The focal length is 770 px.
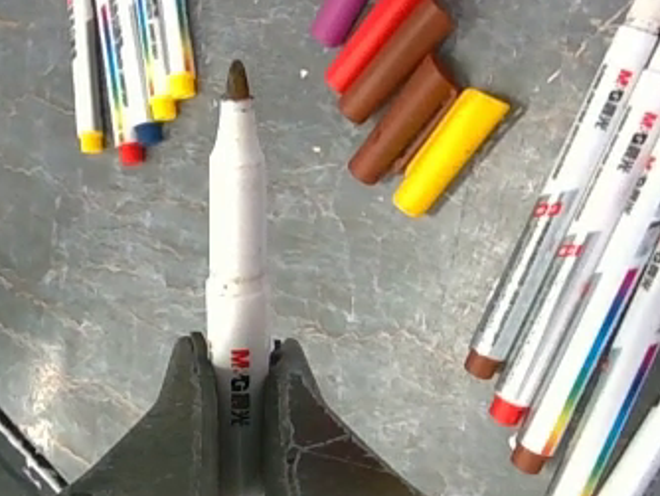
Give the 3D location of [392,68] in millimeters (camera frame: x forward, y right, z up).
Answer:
(228, 17, 52)

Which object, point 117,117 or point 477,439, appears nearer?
point 477,439

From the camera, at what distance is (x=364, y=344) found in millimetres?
253

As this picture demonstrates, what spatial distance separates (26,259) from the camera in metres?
0.357

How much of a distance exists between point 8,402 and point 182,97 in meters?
0.192

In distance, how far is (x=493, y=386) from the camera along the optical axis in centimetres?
22.9

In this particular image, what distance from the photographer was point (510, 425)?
227 mm

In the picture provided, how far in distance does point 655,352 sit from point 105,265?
218 mm

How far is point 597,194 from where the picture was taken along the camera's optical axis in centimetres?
20.1

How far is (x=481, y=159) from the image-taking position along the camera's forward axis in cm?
22.8

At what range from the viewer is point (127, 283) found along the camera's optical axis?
0.317 metres

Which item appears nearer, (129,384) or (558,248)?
(558,248)

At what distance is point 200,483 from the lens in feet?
0.260

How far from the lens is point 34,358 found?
0.359 metres

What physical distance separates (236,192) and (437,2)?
0.134 metres

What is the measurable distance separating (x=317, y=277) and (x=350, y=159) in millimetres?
44

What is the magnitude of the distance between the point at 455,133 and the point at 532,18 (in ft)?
0.120

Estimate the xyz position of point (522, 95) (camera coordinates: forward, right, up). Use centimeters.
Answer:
(22.0, 5.2, 4.2)

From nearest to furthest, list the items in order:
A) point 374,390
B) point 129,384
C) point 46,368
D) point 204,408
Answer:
point 204,408
point 374,390
point 129,384
point 46,368

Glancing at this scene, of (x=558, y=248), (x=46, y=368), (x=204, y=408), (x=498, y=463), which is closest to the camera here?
(x=204, y=408)

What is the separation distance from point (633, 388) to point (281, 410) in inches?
5.05

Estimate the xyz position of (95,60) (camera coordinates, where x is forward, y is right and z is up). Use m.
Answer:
(0.313, -0.097, 0.077)

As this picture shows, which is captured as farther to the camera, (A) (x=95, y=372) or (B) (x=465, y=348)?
(A) (x=95, y=372)
